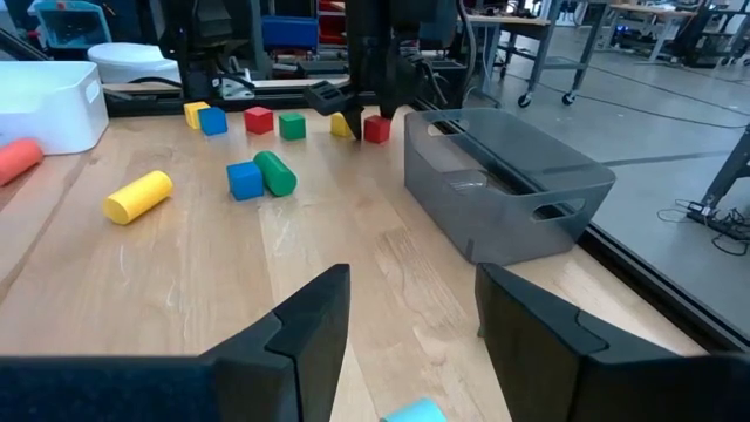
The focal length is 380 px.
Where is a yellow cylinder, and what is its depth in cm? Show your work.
Location: (134, 199)
Edge pixels: (108, 216), (168, 175)
Span in pixels = √((168 − 108)² + (216 − 175)²) = 73 px
Actual span ≈ 6.8 cm
Distance from the camera = focal length × actual span ÷ span in pixels = 380 × 6.8 ÷ 73 = 35.4 cm
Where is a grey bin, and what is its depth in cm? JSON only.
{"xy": [500, 220], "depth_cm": 31.2}
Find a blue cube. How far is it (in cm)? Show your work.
Location: (243, 171)
Edge pixels: (242, 163), (248, 198)
Span in pixels = √((248 − 242)² + (198 − 163)²) = 36 px
Actual span ≈ 3.8 cm
Distance from the camera = focal length × actual span ÷ span in pixels = 380 × 3.8 ÷ 36 = 40.1 cm
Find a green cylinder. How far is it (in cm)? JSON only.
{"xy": [279, 179], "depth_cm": 41.1}
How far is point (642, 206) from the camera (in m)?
2.208
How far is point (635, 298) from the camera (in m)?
0.327
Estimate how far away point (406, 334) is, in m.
0.279
